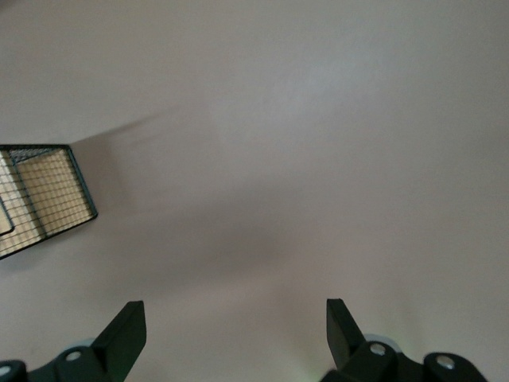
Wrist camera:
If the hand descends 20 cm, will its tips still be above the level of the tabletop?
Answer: Yes
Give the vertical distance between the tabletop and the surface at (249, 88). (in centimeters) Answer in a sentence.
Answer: It's 0.0 cm up.
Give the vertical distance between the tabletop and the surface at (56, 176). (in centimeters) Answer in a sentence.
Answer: It's 4.8 cm up.
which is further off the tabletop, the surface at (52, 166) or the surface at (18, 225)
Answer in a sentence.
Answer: It's the surface at (18, 225).
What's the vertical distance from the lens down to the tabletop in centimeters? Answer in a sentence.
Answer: It's 59.7 cm up.
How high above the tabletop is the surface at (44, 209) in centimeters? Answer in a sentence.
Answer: Its height is 10.1 cm.
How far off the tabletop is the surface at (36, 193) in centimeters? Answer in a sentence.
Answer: It's 11.0 cm up.
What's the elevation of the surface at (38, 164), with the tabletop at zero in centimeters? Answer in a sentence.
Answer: Its height is 7.0 cm.
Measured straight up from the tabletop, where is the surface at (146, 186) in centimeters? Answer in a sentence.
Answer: Its height is 0.0 cm.
